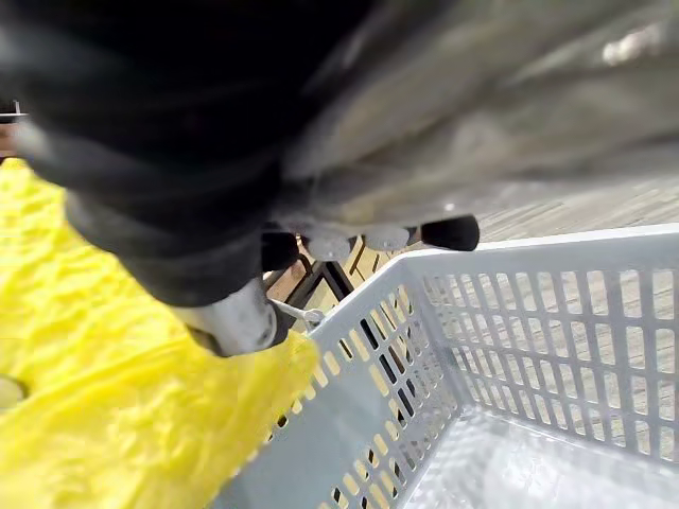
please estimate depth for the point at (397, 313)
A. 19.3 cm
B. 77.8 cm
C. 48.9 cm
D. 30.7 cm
D

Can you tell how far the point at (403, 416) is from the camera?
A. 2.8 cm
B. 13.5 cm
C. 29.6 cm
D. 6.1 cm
C

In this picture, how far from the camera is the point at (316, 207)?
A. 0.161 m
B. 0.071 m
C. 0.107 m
B

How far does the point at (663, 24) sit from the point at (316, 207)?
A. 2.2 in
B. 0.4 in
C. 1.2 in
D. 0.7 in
A

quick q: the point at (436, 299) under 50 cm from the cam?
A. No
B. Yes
B

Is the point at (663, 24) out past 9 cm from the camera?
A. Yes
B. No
B

